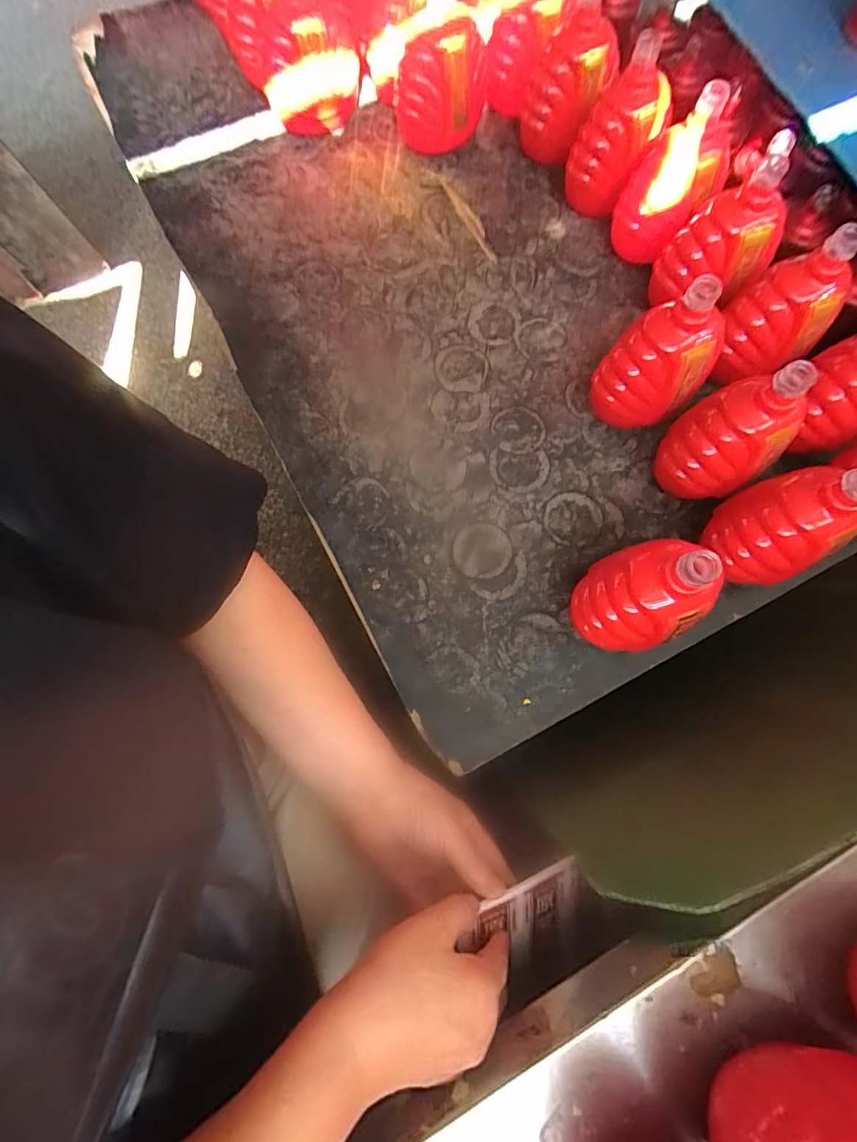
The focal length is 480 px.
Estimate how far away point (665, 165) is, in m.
0.51
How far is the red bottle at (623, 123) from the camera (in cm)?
56.7
